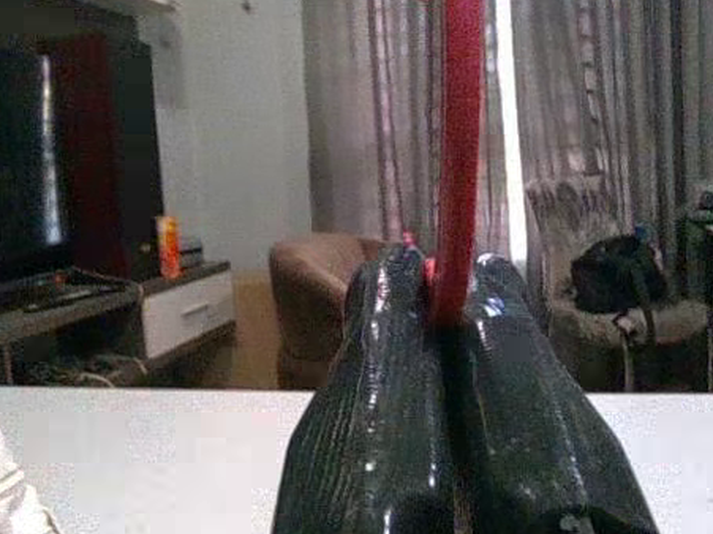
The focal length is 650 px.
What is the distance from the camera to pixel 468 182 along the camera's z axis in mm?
69

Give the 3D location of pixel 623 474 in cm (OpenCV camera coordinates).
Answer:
(2.6, 2.1, 6.3)

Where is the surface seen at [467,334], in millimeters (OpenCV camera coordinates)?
(13, 8, 75)

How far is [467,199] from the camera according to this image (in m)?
0.069

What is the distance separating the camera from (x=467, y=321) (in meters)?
0.077

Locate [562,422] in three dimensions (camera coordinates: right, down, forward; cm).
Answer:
(2.1, 1.6, 6.4)

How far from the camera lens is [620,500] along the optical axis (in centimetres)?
6.1

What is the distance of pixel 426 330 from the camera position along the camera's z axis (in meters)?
0.075

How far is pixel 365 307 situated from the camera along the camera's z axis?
7.8 centimetres

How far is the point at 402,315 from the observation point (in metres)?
0.076

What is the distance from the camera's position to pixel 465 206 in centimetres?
7.0

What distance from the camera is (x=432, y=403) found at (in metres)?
0.066
